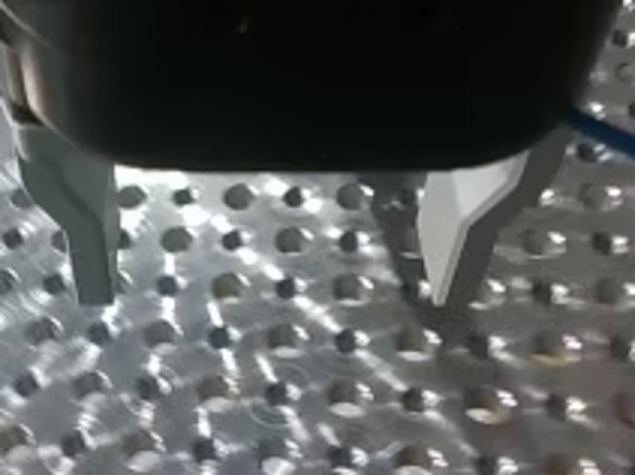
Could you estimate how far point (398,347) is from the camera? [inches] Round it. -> around 8 in
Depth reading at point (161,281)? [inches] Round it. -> around 9 in
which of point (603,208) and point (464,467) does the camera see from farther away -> point (603,208)
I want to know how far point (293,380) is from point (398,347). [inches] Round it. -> around 1 in
